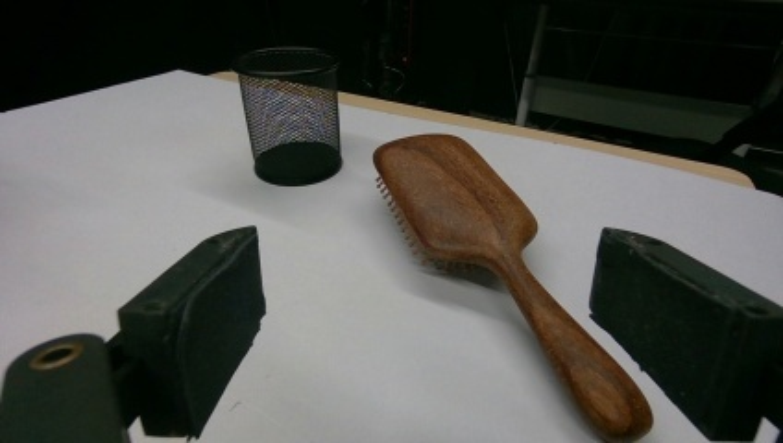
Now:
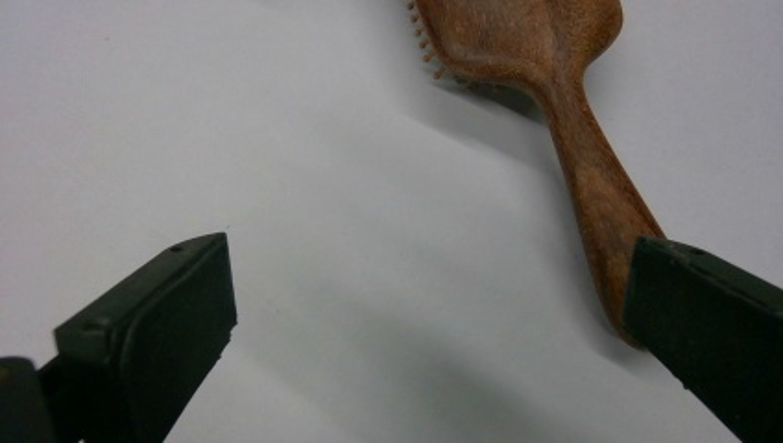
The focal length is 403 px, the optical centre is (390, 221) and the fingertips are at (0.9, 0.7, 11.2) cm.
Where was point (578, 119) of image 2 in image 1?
[525, 278]
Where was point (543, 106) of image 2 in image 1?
[500, 273]
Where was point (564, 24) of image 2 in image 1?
[501, 225]
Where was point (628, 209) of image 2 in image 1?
[573, 332]
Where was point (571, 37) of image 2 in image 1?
[508, 232]
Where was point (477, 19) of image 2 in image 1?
[447, 224]
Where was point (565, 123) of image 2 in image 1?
[516, 281]
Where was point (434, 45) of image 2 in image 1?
[420, 240]
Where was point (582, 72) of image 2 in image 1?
[520, 252]
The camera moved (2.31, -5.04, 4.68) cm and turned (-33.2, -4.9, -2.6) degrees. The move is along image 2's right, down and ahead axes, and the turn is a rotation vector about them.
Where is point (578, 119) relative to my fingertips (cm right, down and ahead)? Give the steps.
Match in image 1: (525, 278)
Lens distortion: small
With the camera's turn undone = (525, 278) rotated by (33.2, 4.9, 2.6) degrees = (583, 38)
Shift in y = 38 - 119 = -81 px
Pixels from centre = 38 - 221 = -183 px
Depth = (focal length * move down - pixels from centre * move ahead) / shift = (403 * (-5.04) - (-183) * 4.68) / (-81) = (-2031.12 - (-856.44)) / (-81) = -1174.68 / (-81) = 14.5 cm
Right of the camera = (x - centre x) * depth / focal length = (578 - 390) * 14.5 / 403 = 6.8 cm
Down from the camera = (y - centre y) * depth / focal length = (119 - 221) * 14.5 / 403 = -3.7 cm
Offset = (right, down, depth) - fingertips = (6.8, -3.7, 14.5) - (0.9, 0.7, 11.2) = (5.9, -4.4, 3.3) cm
If I closed now, would that point be between the fingertips? no
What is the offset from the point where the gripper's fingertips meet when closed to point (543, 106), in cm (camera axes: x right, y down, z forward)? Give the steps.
Match in image 1: (500, 273)
Lens distortion: small
With the camera's turn undone = (500, 273) rotated by (33.2, 4.9, 2.6) degrees = (555, 30)
Shift in y = 30 - 106 = -76 px
Pixels from centre = 30 - 221 = -191 px
Depth = (focal length * move down - pixels from centre * move ahead) / shift = (403 * (-5.04) - (-191) * 4.68) / (-76) = (-2031.12 - (-893.88)) / (-76) = -1137.24 / (-76) = 15.0 cm
Right of the camera = (x - centre x) * depth / focal length = (543 - 390) * 15.0 / 403 = 5.7 cm
Down from the camera = (y - centre y) * depth / focal length = (106 - 221) * 15.0 / 403 = -4.3 cm
Offset = (right, down, depth) - fingertips = (5.7, -4.3, 15.0) - (0.9, 0.7, 11.2) = (4.8, -5.0, 3.8) cm
If I closed now, would that point be between the fingertips? no
